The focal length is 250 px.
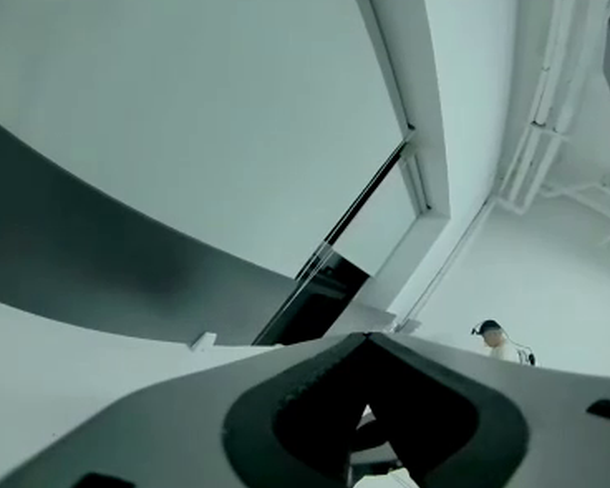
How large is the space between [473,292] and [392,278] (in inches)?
56.61

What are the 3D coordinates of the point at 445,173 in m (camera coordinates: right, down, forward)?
(0.651, -0.329, 1.021)

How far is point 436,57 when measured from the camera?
55.8 centimetres

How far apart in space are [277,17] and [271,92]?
0.525 ft

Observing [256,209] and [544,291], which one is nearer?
[256,209]

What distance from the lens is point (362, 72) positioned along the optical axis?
1.975 feet

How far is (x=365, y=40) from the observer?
0.54 metres

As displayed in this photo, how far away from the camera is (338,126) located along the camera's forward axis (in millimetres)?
676

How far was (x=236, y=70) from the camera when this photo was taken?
0.43 metres

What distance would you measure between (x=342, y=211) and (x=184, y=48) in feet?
2.28

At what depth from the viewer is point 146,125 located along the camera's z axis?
40.3 centimetres

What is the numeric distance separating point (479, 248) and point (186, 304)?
9.024 ft

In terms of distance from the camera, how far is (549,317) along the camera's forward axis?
170.2 centimetres

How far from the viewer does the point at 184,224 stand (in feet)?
1.83

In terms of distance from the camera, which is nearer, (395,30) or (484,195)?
(395,30)

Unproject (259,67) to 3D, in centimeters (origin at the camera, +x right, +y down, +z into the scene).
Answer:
(-11.0, -36.0, 45.5)

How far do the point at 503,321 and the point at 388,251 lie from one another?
1.70 meters

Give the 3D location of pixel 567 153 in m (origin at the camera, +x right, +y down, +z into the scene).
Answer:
(2.790, -0.932, 1.662)

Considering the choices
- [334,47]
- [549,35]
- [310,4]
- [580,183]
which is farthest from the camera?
[580,183]

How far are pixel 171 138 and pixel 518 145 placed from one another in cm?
240.3

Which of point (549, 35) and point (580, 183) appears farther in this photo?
point (580, 183)

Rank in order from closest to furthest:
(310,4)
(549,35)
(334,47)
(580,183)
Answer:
(310,4) < (334,47) < (549,35) < (580,183)

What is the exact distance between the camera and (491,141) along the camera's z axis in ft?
4.23
